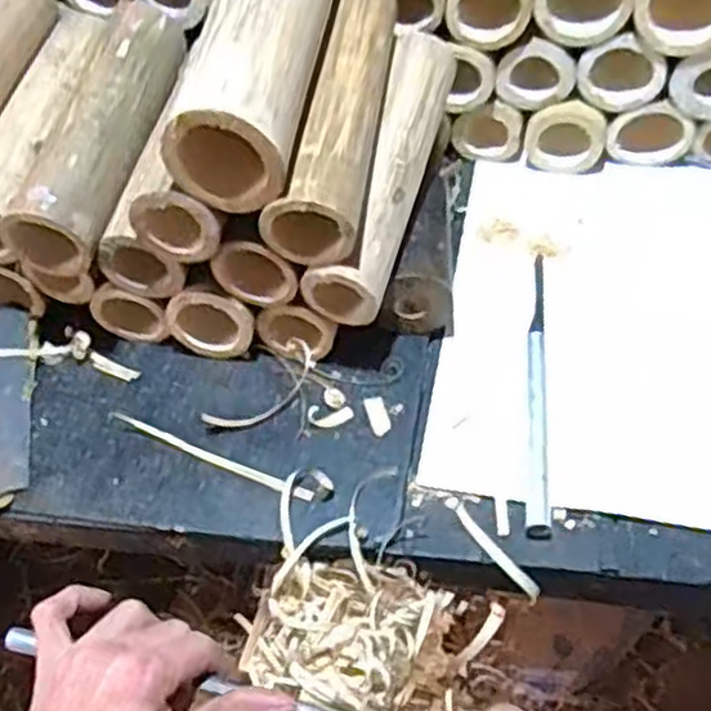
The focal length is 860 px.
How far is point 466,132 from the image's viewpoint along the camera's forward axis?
2.031ft

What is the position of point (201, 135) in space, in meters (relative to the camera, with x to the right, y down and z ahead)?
(-0.070, -0.098, 0.397)

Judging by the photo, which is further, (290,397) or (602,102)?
(602,102)

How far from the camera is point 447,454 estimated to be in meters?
0.477

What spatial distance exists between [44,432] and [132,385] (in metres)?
0.059

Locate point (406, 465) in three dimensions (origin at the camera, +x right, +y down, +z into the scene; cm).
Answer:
(2.8, 6.1, 47.0)

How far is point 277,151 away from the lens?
398 millimetres

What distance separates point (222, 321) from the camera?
498mm

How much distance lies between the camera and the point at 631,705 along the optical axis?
3.022 feet

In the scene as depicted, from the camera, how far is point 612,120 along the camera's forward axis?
0.589 meters

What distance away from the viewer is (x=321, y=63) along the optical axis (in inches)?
18.45

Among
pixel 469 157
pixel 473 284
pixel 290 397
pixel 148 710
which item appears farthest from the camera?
pixel 469 157

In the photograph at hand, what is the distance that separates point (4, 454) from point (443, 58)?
34.9cm

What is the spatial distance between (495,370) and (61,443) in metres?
0.260

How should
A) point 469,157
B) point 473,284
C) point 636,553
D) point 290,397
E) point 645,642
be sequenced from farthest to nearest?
point 645,642 → point 469,157 → point 473,284 → point 290,397 → point 636,553

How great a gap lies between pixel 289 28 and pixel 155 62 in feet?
0.442

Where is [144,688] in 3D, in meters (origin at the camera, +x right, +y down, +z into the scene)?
(-0.096, 0.151, 0.370)

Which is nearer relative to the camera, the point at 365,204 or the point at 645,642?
the point at 365,204

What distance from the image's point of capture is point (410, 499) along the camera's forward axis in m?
0.460

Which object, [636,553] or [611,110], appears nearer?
[636,553]

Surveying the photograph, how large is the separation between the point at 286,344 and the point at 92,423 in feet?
0.409

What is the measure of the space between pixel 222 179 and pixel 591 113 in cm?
28.3

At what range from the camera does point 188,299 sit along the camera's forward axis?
49.0 centimetres
